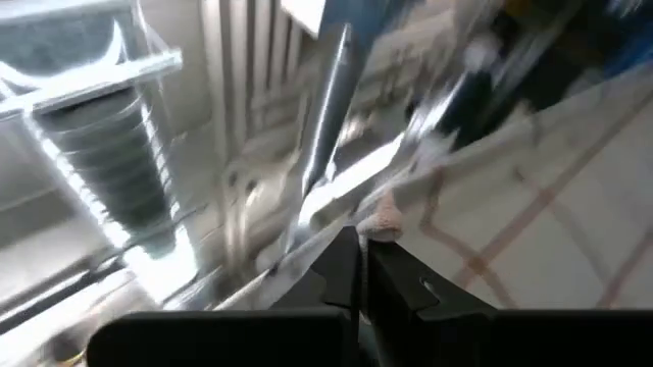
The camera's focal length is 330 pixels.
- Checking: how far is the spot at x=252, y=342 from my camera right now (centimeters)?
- 3.6 centimeters.
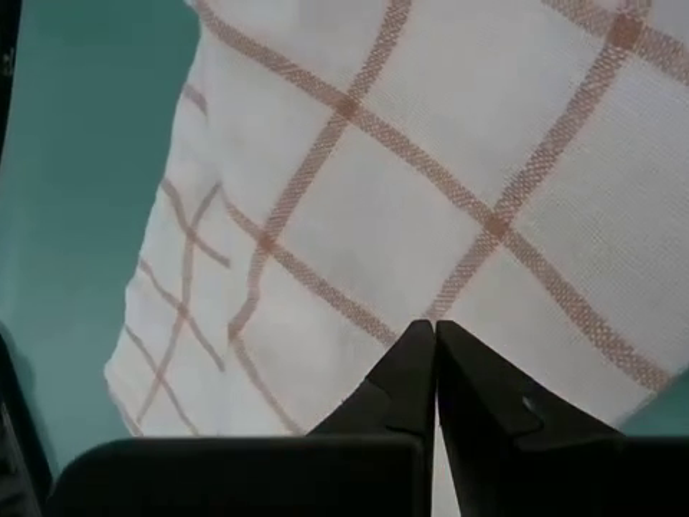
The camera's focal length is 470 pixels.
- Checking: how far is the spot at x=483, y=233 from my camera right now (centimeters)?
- 14.0 centimeters.
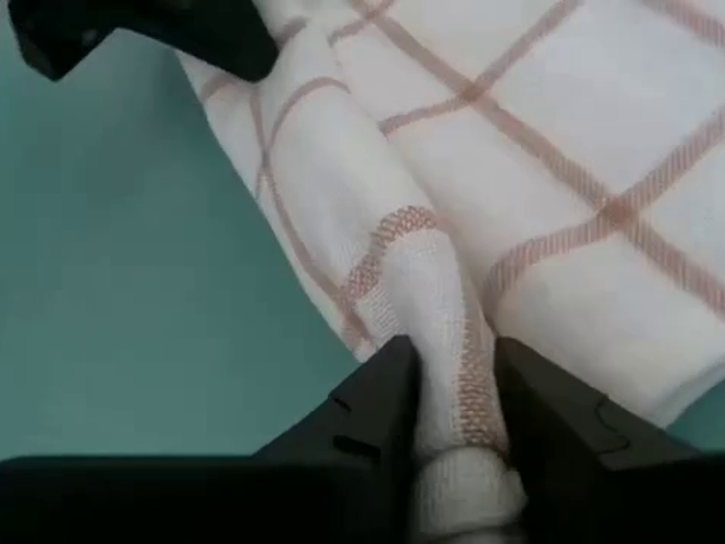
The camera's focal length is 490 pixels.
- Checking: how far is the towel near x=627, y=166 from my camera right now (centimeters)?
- 12.5 centimeters.
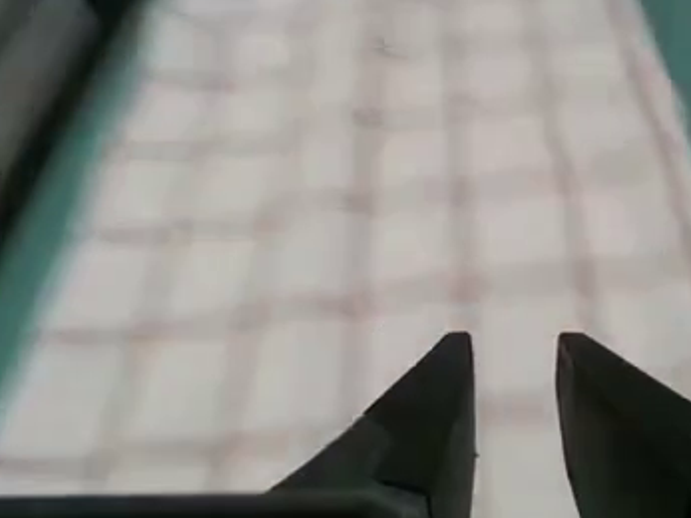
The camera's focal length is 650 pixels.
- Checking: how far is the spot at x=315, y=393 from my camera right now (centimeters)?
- 30.6 centimeters.
